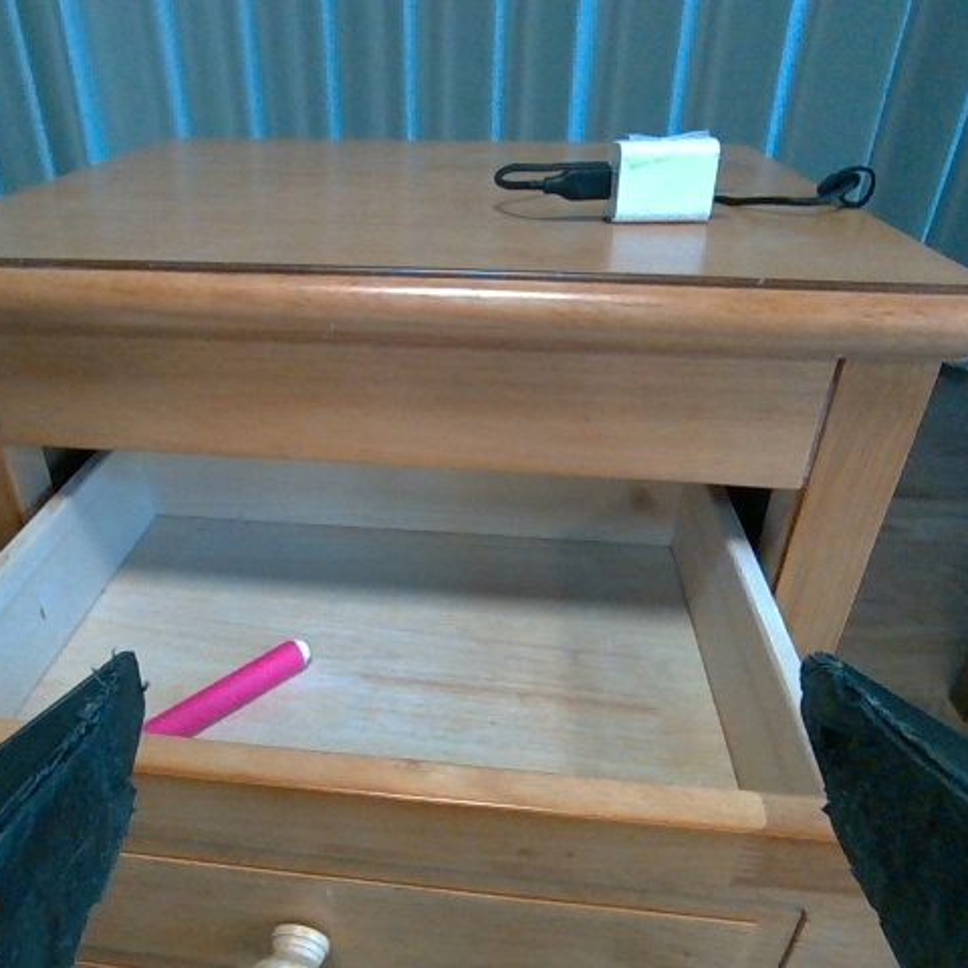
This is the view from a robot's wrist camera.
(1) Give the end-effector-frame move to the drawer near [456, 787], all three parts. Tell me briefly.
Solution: Approximately 1.0cm right, 11.1cm down and 7.5cm forward.
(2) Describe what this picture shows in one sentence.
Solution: A wooden cabinet has an open drawer with a bright pink stick-shaped object inside, a white block with black cables sits on top, and dark gripper fingers show at the left and right edges.
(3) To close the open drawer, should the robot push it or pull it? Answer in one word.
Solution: Push
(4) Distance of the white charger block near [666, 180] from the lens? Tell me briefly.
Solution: 36.3cm or so.
